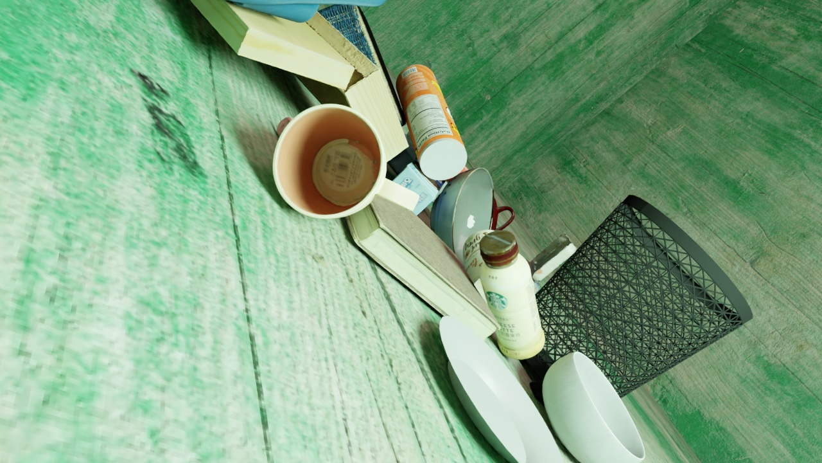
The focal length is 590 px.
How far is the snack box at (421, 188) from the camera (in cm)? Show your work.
Edges: (398, 173), (431, 204)
True span across the view ≈ 6.3 cm
Apparent span = √((431 - 398)² + (204 - 173)²) = 45 px
Depth = focal length × true span / apparent span = 590 × 6.3 / 45 = 82.6 cm
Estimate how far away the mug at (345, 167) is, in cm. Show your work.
Edges: (280, 195), (417, 195)
True span across the view ≈ 11.2 cm
Apparent span = 417 - 280 = 137 px
Depth = focal length × true span / apparent span = 590 × 11.2 / 137 = 48.2 cm
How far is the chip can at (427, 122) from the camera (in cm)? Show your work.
Edges: (410, 65), (449, 179)
True span across the view ≈ 16.9 cm
Apparent span = √((449 - 410)² + (179 - 65)²) = 120 px
Depth = focal length × true span / apparent span = 590 × 16.9 / 120 = 83.1 cm
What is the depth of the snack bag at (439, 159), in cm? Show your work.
Edges: (418, 159), (467, 159)
True span across the view ≈ 7.5 cm
Apparent span = 467 - 418 = 49 px
Depth = focal length × true span / apparent span = 590 × 7.5 / 49 = 90.3 cm
